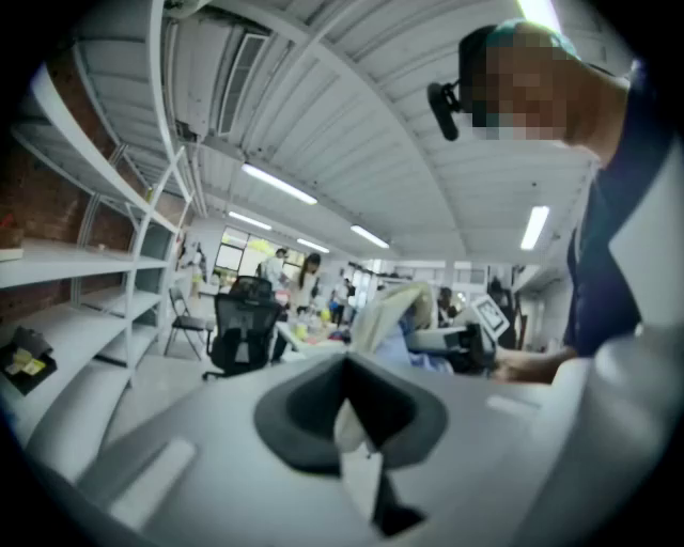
> Give the depth of pixel (281, 204) relative to the camera.
Maybe 347cm.
> For the log: distance between pixel (324, 265) and pixel (356, 225)?
It comes to 208cm.
> Tell me the distance from the viewpoint to pixel (218, 263).
The camera is 425cm from pixel (218, 263).
